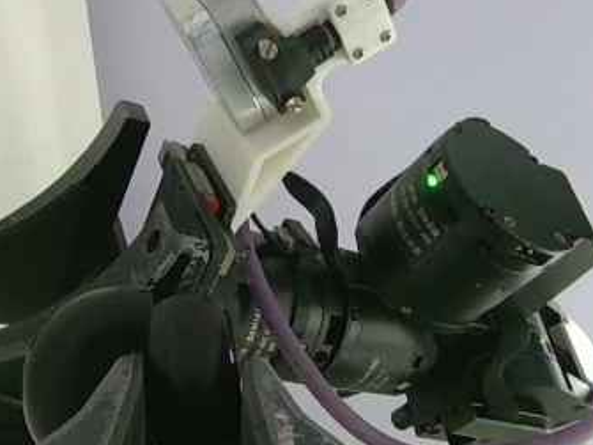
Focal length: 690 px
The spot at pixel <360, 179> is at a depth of 0.826 m.
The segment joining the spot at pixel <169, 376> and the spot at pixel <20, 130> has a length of 0.356 m.
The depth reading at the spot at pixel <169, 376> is 0.134 m.
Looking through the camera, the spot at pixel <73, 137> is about 0.590 m away.
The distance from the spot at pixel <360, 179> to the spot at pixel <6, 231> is 0.604 m.
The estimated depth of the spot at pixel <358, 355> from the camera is 0.271 m.
